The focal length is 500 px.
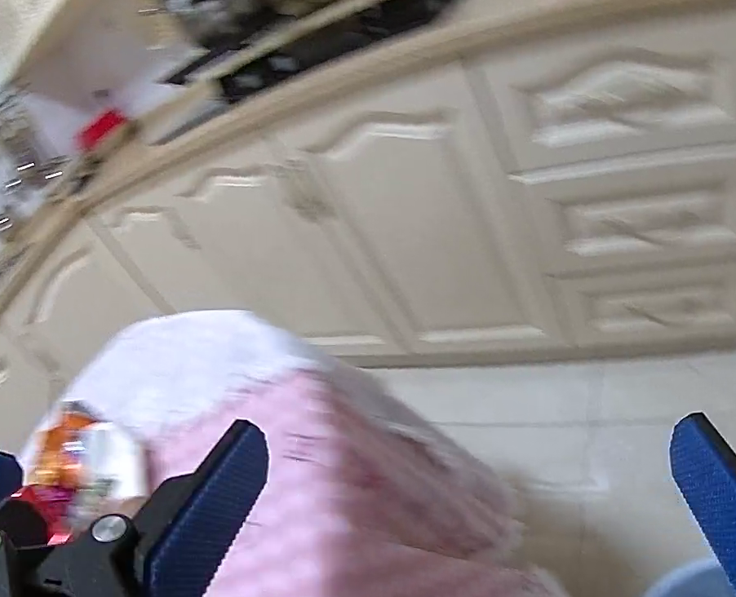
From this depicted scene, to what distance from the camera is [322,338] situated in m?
1.345

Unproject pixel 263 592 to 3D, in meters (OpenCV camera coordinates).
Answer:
(-0.070, 0.174, 0.261)

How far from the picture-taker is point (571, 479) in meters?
0.901

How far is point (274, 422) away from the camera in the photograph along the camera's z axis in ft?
1.185

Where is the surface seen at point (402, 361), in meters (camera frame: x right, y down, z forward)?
(0.088, 0.164, 1.303)

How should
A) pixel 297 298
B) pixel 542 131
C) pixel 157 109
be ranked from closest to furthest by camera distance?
pixel 542 131
pixel 297 298
pixel 157 109

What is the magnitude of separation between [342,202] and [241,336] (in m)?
0.531

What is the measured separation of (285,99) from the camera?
80.6 cm

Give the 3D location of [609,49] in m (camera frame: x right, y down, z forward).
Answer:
(0.304, -0.331, 0.547)

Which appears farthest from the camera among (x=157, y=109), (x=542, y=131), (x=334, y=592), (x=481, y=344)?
(x=157, y=109)

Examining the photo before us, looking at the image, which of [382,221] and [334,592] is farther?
[382,221]

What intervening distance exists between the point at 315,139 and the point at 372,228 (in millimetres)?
210

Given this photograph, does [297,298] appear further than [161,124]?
No

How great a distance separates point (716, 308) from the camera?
0.792 m

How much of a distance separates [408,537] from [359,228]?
695 millimetres

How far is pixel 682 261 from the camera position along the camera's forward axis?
0.747 m

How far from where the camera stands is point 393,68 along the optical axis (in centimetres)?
69.2

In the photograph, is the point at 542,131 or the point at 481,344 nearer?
the point at 542,131

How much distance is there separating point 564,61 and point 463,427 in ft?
2.694

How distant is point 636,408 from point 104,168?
66.61 inches

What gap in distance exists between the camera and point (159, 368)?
19.87 inches

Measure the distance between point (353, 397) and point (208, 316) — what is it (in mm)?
210

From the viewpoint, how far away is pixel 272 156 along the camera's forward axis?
36.30 inches
